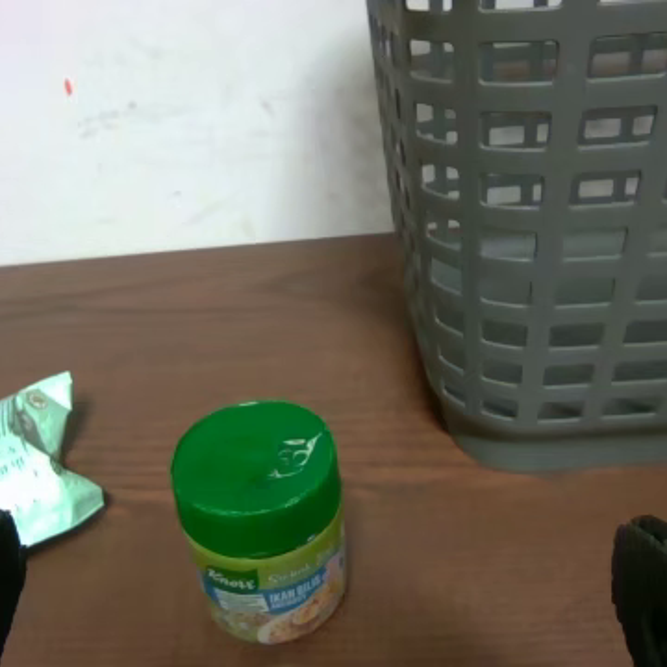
<question>Taking horizontal pixel position as a number rising toward the right, does the green packet @ (4, 441) score lower than the green-lidded jar?</question>
<answer>yes</answer>
<question>Relative to the green packet @ (4, 441), is steering to the left a move away from or toward it?</question>
<answer>toward</answer>
